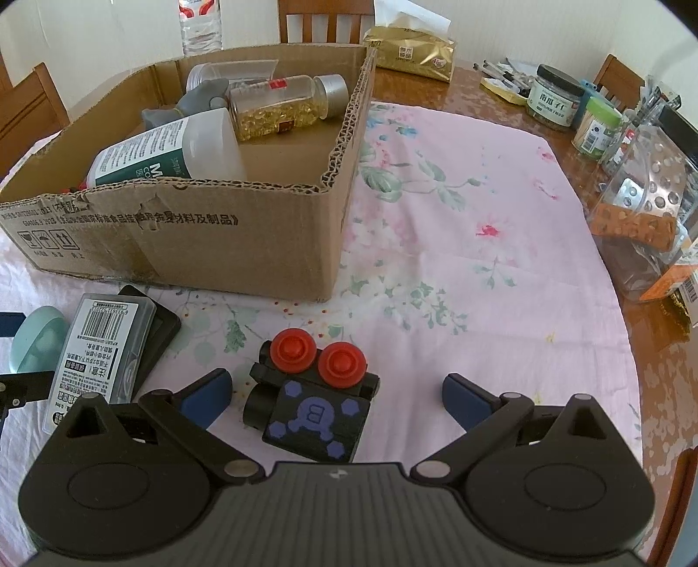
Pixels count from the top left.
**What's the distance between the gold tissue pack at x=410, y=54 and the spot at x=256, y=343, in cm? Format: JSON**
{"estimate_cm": 42.6}

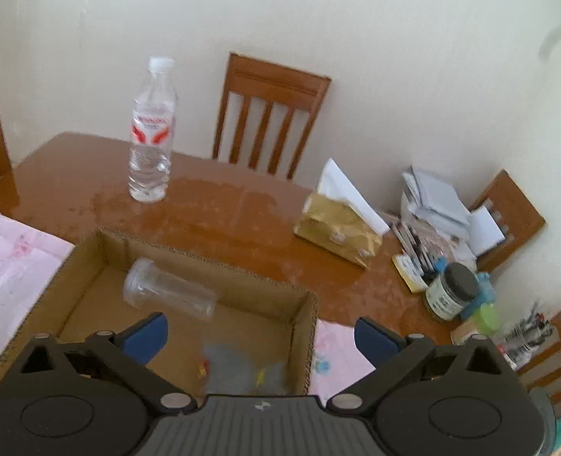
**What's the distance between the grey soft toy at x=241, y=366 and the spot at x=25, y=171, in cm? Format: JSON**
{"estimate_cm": 53.2}

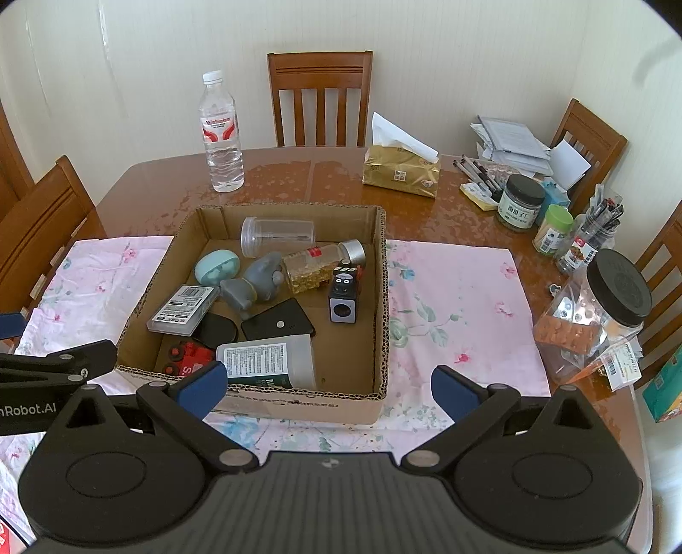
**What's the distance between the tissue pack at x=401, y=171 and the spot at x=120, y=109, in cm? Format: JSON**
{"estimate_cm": 137.0}

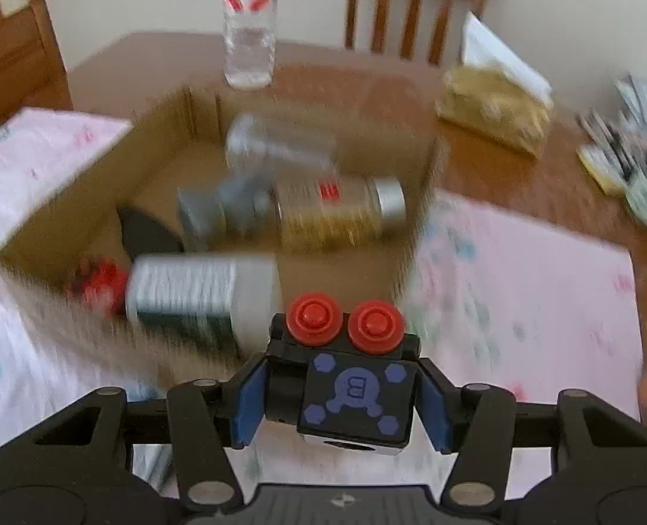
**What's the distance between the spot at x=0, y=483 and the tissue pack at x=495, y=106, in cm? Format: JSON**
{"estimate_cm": 50.7}

